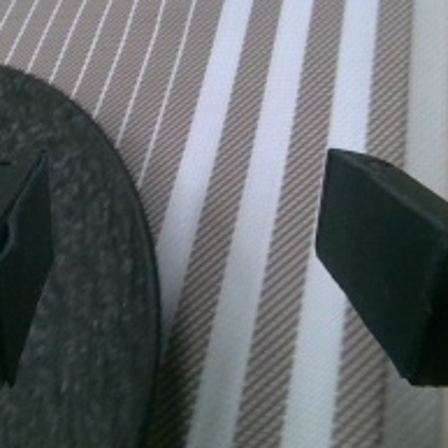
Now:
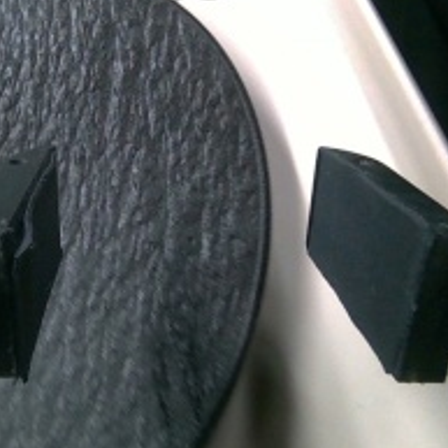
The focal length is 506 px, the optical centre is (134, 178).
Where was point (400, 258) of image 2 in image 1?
on the gripper
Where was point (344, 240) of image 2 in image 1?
on the gripper
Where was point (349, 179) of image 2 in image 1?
on the gripper
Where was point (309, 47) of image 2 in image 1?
out of view
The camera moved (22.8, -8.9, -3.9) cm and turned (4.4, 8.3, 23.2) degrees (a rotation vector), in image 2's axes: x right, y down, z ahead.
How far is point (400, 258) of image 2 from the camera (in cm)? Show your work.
In image 1: it moves with the camera, so can't triangulate
Estimated depth ≈ 7.5 cm
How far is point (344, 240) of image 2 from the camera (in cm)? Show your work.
In image 1: it moves with the camera, so can't triangulate
Estimated depth ≈ 9.0 cm
